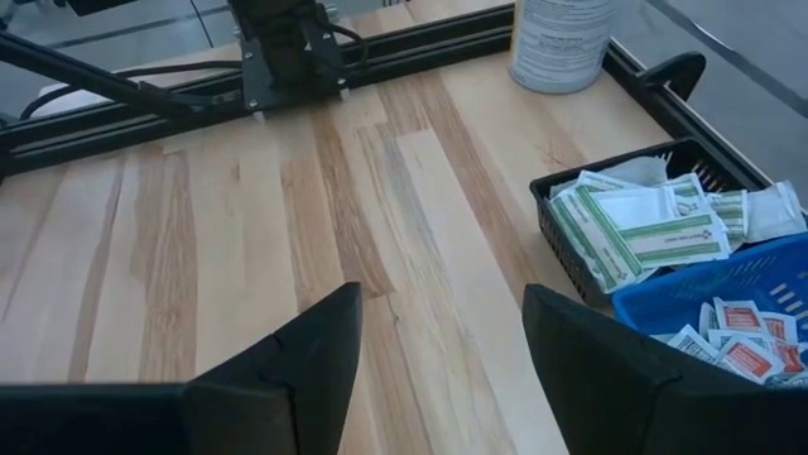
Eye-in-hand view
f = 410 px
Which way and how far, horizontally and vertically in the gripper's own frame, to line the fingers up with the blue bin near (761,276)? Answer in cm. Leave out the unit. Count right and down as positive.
25.4, 8.2
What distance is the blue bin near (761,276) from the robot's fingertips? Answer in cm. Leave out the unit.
31.9
